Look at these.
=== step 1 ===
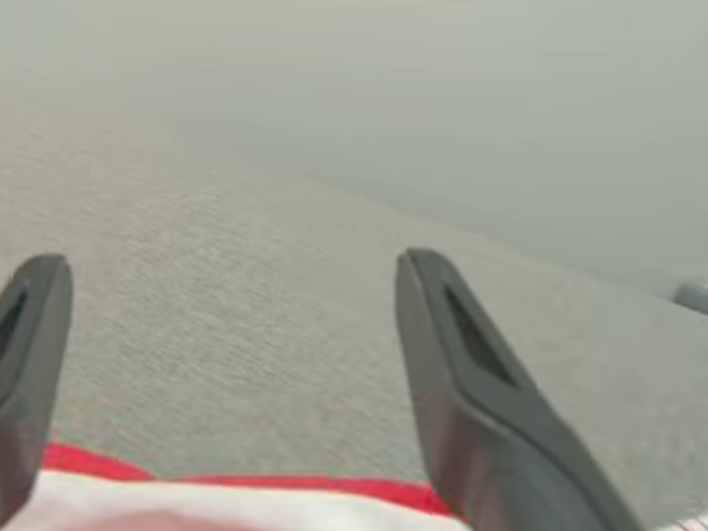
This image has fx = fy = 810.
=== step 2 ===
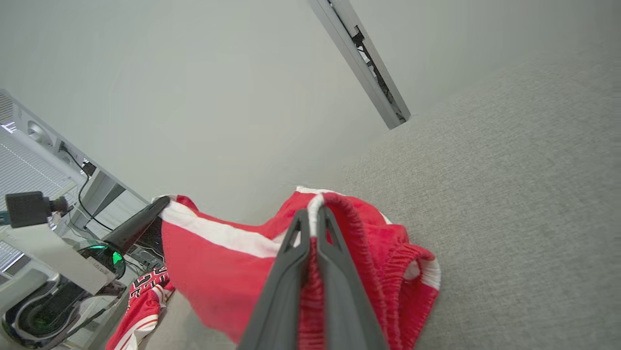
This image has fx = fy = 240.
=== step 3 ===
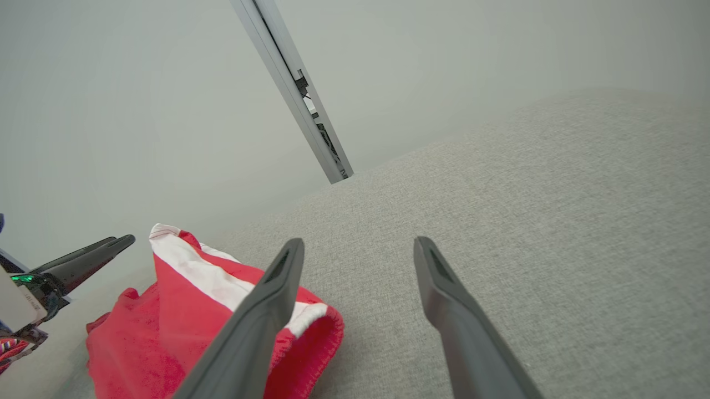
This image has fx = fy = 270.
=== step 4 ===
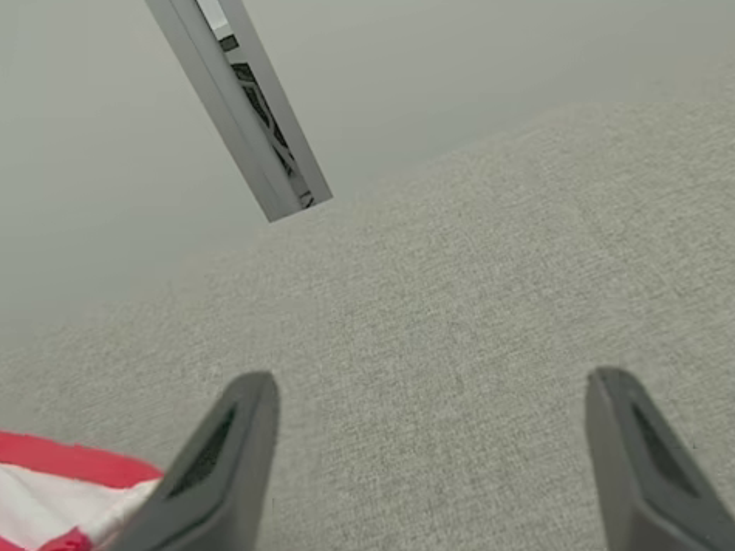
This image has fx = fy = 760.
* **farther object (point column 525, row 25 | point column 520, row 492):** point column 525, row 25
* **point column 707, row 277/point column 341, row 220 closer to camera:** point column 707, row 277
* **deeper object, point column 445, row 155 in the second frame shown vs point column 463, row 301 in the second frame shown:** point column 445, row 155 in the second frame shown
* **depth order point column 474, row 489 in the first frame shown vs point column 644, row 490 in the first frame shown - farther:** point column 644, row 490 in the first frame shown
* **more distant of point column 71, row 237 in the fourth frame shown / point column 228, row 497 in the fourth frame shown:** point column 71, row 237 in the fourth frame shown
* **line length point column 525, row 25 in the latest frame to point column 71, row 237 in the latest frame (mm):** 430
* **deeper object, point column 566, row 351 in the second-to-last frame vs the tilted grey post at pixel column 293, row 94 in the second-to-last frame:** tilted grey post at pixel column 293, row 94 in the second-to-last frame
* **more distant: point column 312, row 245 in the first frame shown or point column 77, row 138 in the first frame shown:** point column 77, row 138 in the first frame shown
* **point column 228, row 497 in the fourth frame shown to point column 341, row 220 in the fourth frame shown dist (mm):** 303
